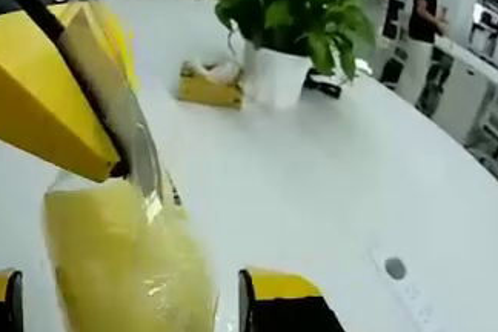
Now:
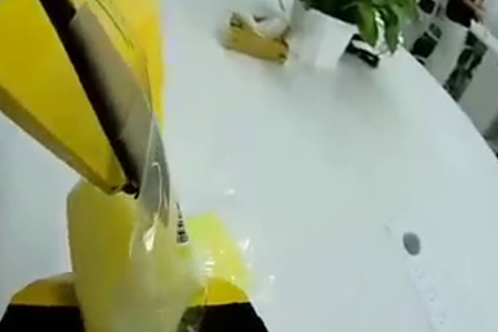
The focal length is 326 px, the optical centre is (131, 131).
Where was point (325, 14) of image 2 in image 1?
[276, 51]
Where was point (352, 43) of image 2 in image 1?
[310, 78]
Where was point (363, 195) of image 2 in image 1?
[335, 227]
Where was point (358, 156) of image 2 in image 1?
[326, 188]
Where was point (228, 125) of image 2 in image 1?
[182, 175]
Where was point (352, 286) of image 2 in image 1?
hidden
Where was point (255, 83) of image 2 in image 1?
[211, 131]
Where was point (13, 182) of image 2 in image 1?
out of view
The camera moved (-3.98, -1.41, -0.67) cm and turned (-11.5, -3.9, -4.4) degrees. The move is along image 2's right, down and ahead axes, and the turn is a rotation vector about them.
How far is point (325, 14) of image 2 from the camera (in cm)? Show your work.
Same point in image 1: (276, 51)
Lens distortion: too large to triangulate
Estimated depth ≈ 51.0 cm
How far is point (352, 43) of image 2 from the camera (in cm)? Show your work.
Same point in image 1: (310, 78)
Lens distortion: too large to triangulate
Estimated depth ≈ 66.6 cm
